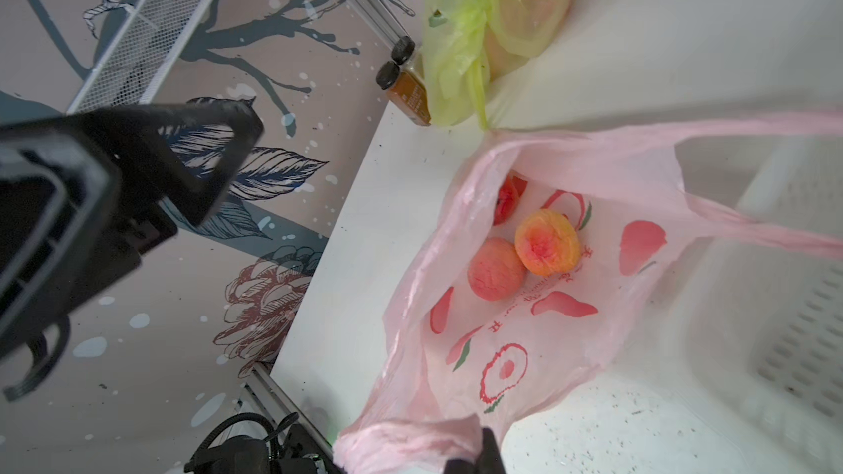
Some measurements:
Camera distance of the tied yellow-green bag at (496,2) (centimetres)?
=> 37.1 centimetres.
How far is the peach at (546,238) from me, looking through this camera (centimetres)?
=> 34.4 centimetres.
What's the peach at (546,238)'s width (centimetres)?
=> 6.2 centimetres.
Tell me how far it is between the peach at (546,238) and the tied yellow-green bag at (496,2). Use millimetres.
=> 251 millimetres.
